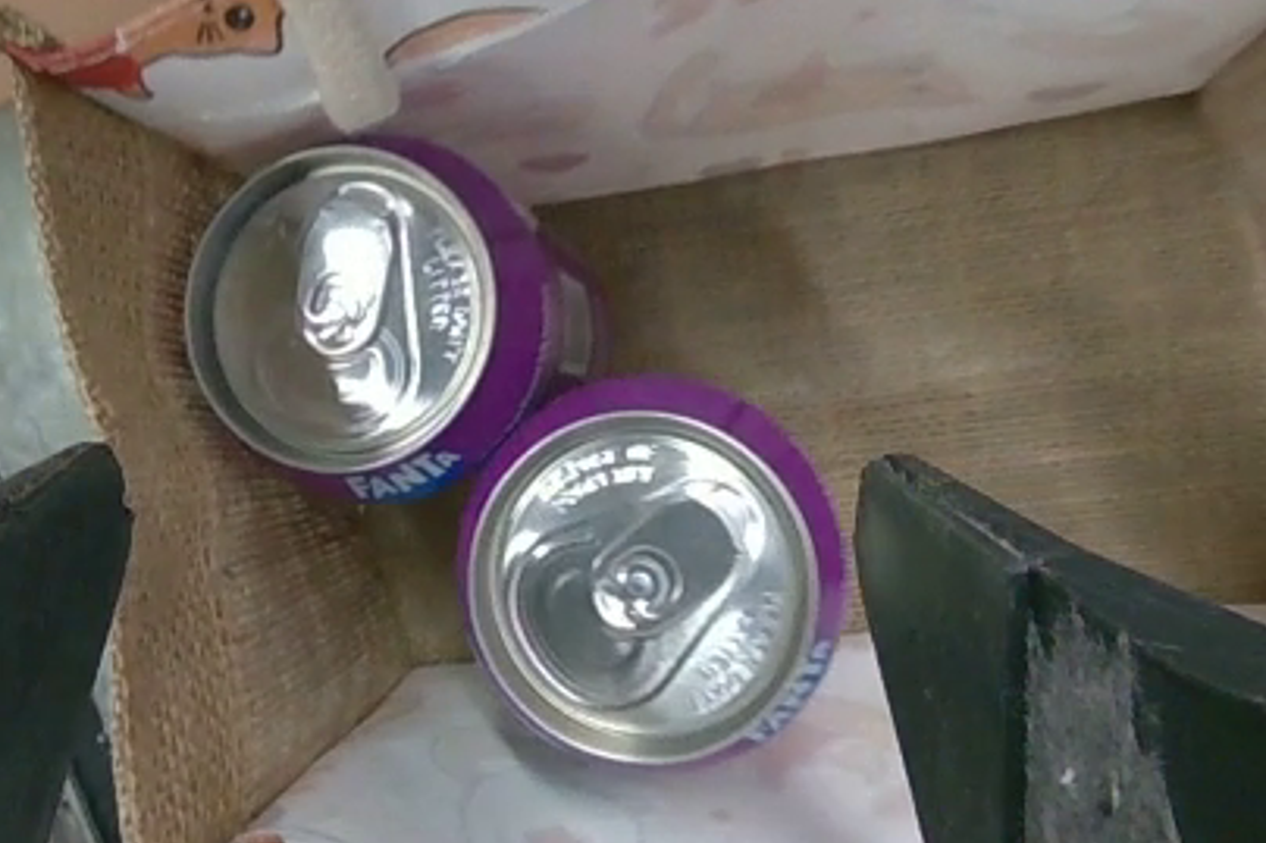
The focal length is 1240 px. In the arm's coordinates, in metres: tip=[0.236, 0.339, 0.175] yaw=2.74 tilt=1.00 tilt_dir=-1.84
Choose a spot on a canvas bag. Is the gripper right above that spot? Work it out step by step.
Canvas bag: pixel (1198, 327)
Where the gripper would land: (577, 457)
Error right in the picture ≈ 0.124 m
Error up in the picture ≈ 0.028 m
Picture right, in the arm's axes = (cos(yaw), sin(yaw)) = (cos(2.74), sin(2.74)) = (-0.920, 0.391)
Picture up, in the arm's axes = (-sin(yaw), cos(yaw)) = (-0.391, -0.920)
Move = error right * picture right + error up * picture up = 0.124 * (-0.920, 0.391) + 0.028 * (-0.391, -0.920) = (-0.125, 0.023) m
Target = tip + move = (0.236, 0.339) + (-0.125, 0.023) = (0.111, 0.362) m
Distance to move = sqrt((-0.125)^2 + 0.023^2) = 0.127 m
Lined up (within 0.02 m)? 0.127 >= 0.02, so no
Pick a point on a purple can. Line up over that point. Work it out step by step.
Purple can: pixel (650, 540)
Where the gripper would land: (577, 457)
Error right in the picture ≈ 0.011 m
Error up in the picture ≈ -0.014 m
Picture right, in the arm's axes = (cos(yaw), sin(yaw)) = (cos(2.74), sin(2.74)) = (-0.920, 0.391)
Picture up, in the arm's axes = (-sin(yaw), cos(yaw)) = (-0.391, -0.920)
Move = error right * picture right + error up * picture up = 0.011 * (-0.920, 0.391) + (-0.014) * (-0.391, -0.920) = (-0.005, 0.017) m
Target = tip + move = (0.236, 0.339) + (-0.005, 0.017) = (0.231, 0.356) m
Distance to move = sqrt((-0.005)^2 + 0.017^2) = 0.018 m
Lined up before moving (within 0.02 m)? 0.018 < 0.02, so yes
